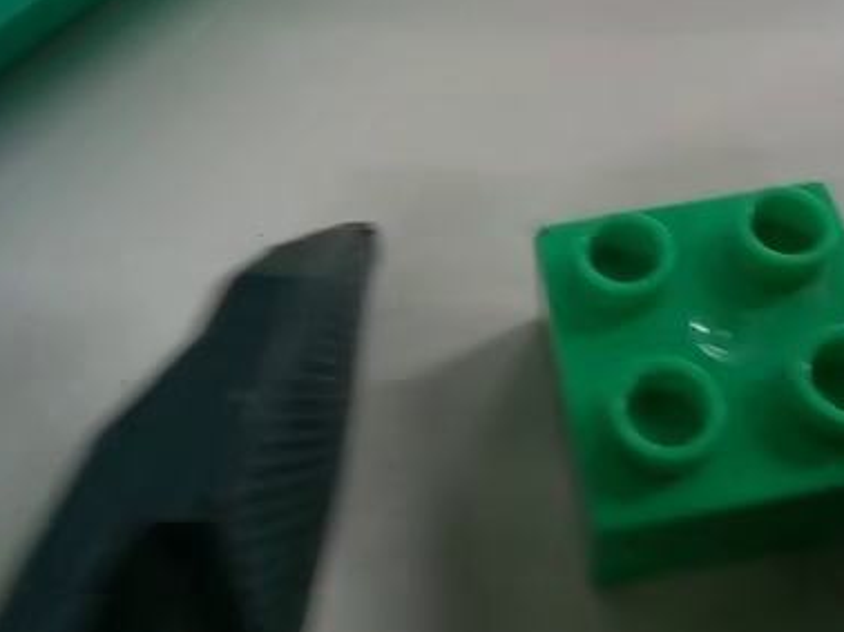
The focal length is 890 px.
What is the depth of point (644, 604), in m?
0.085
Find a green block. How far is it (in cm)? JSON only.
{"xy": [740, 376], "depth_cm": 7.9}
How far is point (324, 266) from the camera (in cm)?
8.2
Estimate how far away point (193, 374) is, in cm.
6.8
